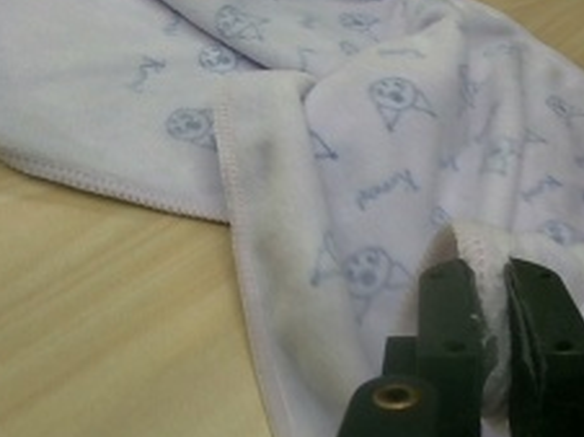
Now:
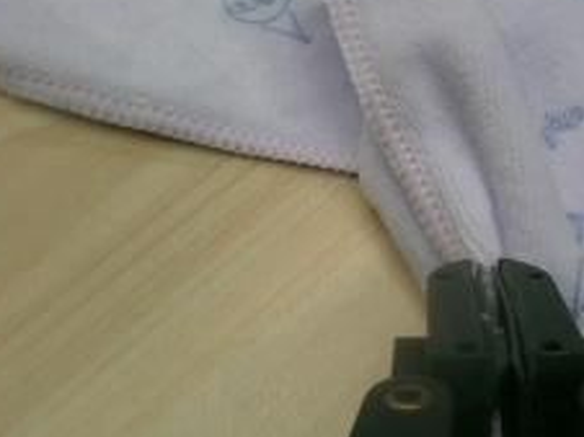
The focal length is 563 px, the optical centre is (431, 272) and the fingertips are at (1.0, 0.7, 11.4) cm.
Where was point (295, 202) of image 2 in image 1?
[193, 245]
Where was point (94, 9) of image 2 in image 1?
[82, 127]
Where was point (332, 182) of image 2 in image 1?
[218, 231]
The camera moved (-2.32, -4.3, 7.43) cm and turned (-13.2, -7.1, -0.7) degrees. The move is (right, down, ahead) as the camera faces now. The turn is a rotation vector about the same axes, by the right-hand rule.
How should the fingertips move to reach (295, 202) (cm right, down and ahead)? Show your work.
Same point in image 1: (193, 245)
Lens distortion: small
With the camera's turn undone = (193, 245) rotated by (13.2, 7.1, 0.7) degrees = (266, 113)
Disparity in y = 113 - 202 = -89 px
Pixels from centre = 113 - 272 = -159 px
Depth = (focal length × move down - pixels from centre × move ahead) / disparity = (563 × (-4.3) - (-159) × 7.43) / (-89) = (-2420.9 - (-1181.37)) / (-89) = -1239.53 / (-89) = 13.9 cm
Right of the camera = (x - centre x) × depth / focal length = (295 - 431) × 13.9 / 563 = -3.4 cm
Down from the camera = (y - centre y) × depth / focal length = (202 - 272) × 13.9 / 563 = -1.7 cm
Offset = (right, down, depth) - fingertips = (-3.4, -1.7, 13.9) - (1.0, 0.7, 11.4) = (-4.4, -2.4, 2.5) cm
Between the fingers? no
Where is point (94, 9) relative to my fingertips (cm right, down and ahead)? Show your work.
Same point in image 1: (82, 127)
Lens distortion: small
With the camera's turn undone = (82, 127) rotated by (13.2, 7.1, 0.7) degrees = (149, -11)
Disparity in x = 149 - 94 = 55 px
Pixels from centre = 149 - 431 = -282 px
Depth = (focal length × move right - pixels from centre × move ahead) / disparity = (563 × (-2.32) - (-282) × 7.43) / 55 = (-1306.16 - (-2095.26)) / 55 = 789.1 / 55 = 14.3 cm
Right of the camera = (x - centre x) × depth / focal length = (94 - 431) × 14.3 / 563 = -8.6 cm
Down from the camera = (y - centre y) × depth / focal length = (9 - 272) × 14.3 / 563 = -6.7 cm
Offset = (right, down, depth) - fingertips = (-8.6, -6.7, 14.3) - (1.0, 0.7, 11.4) = (-9.6, -7.4, 2.9) cm
Between the fingers? no
